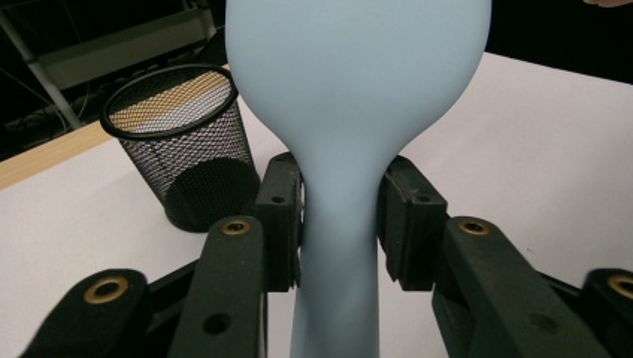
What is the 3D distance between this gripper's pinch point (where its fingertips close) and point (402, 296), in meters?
0.127

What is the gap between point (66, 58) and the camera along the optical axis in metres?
1.313

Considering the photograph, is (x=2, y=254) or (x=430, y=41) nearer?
(x=430, y=41)

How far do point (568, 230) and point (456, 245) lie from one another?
224 mm

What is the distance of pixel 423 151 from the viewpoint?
30.4 centimetres

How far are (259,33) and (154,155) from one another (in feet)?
0.494

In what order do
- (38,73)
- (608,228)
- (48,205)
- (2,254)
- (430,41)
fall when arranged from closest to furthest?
1. (430,41)
2. (608,228)
3. (2,254)
4. (48,205)
5. (38,73)

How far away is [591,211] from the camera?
0.242m

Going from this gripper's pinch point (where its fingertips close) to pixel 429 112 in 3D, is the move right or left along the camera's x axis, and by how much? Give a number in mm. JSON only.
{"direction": "right", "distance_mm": 18}

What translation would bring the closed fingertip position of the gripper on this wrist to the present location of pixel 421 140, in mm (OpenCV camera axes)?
(93, -39, 204)

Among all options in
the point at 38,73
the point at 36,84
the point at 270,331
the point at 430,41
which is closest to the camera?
the point at 430,41

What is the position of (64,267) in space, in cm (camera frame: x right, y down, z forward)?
(-18.9, 6.6, 24.1)

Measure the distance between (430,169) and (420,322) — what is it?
0.138 m

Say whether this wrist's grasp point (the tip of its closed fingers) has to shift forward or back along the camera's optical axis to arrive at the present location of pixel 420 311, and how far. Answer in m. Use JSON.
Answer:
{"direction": "forward", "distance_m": 0.087}

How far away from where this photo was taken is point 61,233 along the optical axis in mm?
265

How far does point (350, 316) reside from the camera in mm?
89

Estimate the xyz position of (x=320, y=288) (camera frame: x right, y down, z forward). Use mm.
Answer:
(1, 31, 91)

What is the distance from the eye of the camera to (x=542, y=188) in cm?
26.1

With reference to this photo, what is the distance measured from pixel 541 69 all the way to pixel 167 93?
1.421 feet

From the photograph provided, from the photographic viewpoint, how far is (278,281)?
0.082 metres

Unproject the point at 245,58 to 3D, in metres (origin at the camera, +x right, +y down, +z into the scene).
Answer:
(-0.017, -0.029, 0.079)

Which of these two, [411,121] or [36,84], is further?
[36,84]

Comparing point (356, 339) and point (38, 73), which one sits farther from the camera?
point (38, 73)

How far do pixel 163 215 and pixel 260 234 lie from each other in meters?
0.232

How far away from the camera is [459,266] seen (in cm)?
6.5

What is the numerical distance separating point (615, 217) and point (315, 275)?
0.866 feet

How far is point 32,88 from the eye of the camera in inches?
55.94
